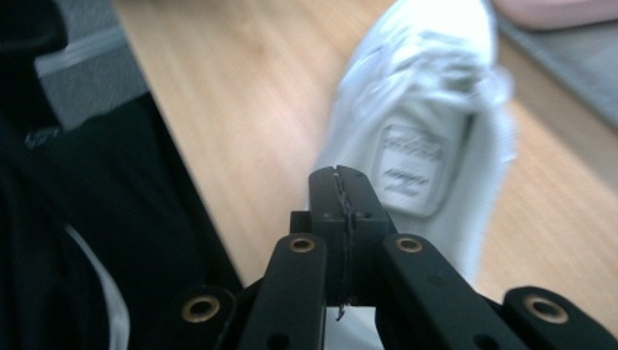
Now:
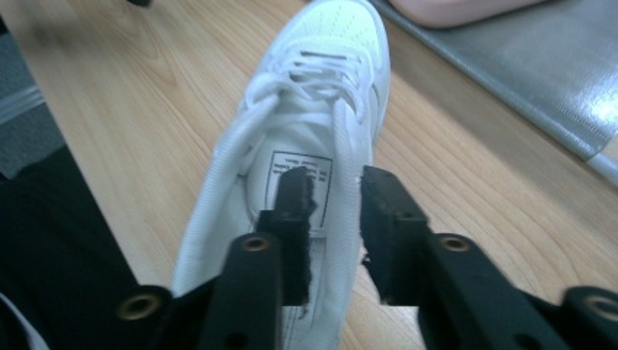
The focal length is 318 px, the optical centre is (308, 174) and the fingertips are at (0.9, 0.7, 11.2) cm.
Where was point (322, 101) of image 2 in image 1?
[446, 82]
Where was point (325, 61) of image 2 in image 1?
[447, 44]
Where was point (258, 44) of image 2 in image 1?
[348, 21]
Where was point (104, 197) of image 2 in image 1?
[191, 152]
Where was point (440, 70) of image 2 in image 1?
[532, 72]
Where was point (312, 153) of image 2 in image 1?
[430, 131]
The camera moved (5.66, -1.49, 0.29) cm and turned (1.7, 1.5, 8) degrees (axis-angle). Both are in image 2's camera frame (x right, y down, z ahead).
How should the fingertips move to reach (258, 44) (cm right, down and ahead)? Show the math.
Same point in image 1: (348, 21)
Lens distortion: small
Corrected for the turn = (348, 21) rotated by (-1.7, -1.5, -8) degrees = (318, 29)
Shift in x = 318 - 258 = 60 px
Pixels from centre = 318 - 308 = 10 px
Depth = (focal length × move right - pixels from centre × move ahead) / shift = (318 × 5.66 - 10 × 0.29) / 60 = (1799.88 - 2.9) / 60 = 1796.98 / 60 = 29.9 cm
Right of the camera = (x - centre x) × depth / focal length = (258 - 308) × 29.9 / 318 = -4.7 cm
Down from the camera = (y - centre y) × depth / focal length = (44 - 174) × 29.9 / 318 = -12.2 cm
From the fingertips = (right, down, depth) - fingertips = (-4.7, -12.2, 29.9) - (0.9, 0.7, 11.2) = (-5.6, -12.9, 18.7) cm
Between the fingers? no
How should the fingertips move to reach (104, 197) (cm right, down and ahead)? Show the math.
Same point in image 1: (191, 152)
Lens distortion: small
Corrected for the turn = (191, 152) rotated by (-1.7, -1.5, -8) degrees = (180, 178)
Shift in x = 180 - 104 = 76 px
Pixels from centre = 180 - 308 = -128 px
Depth = (focal length × move right - pixels from centre × move ahead) / shift = (318 × 5.66 - (-128) × 0.29) / 76 = (1799.88 - (-37.12)) / 76 = 1837 / 76 = 24.2 cm
Right of the camera ≈ -15.7 cm
Down from the camera ≈ 1.8 cm
From the fingertips = (right, down, depth) - fingertips = (-15.7, 1.8, 24.2) - (0.9, 0.7, 11.2) = (-16.6, 1.1, 13.0) cm
Between the fingers? no
